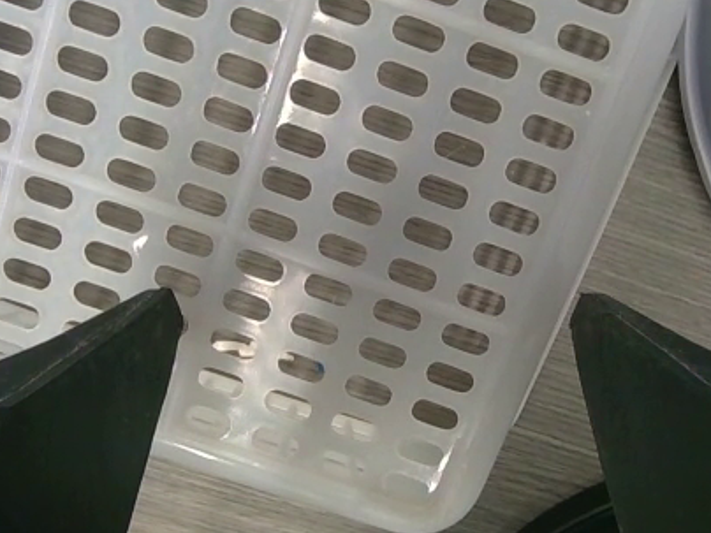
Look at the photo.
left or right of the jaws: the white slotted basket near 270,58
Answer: left
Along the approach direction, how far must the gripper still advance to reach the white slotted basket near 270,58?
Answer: 0.037 m
